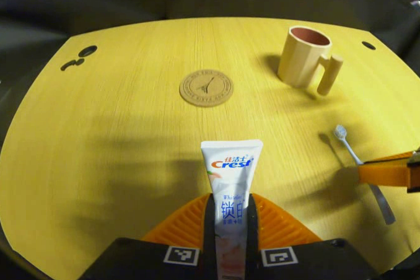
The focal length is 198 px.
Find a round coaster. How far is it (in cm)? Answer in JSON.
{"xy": [206, 88], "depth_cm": 31.8}
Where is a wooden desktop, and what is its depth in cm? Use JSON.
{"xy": [116, 143], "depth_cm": 23.7}
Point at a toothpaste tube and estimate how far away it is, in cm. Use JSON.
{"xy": [230, 192], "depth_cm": 13.0}
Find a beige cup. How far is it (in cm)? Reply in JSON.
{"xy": [303, 58], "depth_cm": 29.1}
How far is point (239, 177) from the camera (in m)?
0.131
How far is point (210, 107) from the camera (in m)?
0.295
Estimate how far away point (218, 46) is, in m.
0.410
